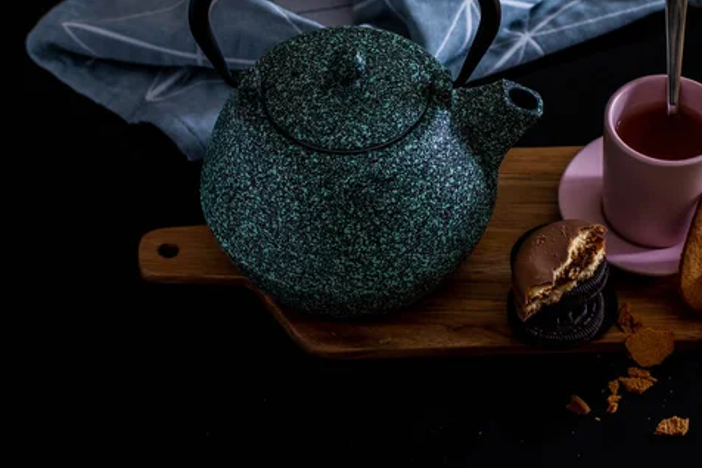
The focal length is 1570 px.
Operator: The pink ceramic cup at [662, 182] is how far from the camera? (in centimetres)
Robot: I'd say 84.3 centimetres.
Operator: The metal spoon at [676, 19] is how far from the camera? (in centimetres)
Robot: I'd say 82.2 centimetres.
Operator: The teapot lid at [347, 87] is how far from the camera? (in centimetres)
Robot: I'd say 78.3 centimetres.
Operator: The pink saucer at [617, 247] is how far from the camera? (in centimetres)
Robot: I'd say 88.6 centimetres.
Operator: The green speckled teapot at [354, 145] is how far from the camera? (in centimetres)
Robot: I'd say 77.7 centimetres.
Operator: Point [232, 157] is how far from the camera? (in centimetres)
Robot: I'd say 79.9 centimetres.
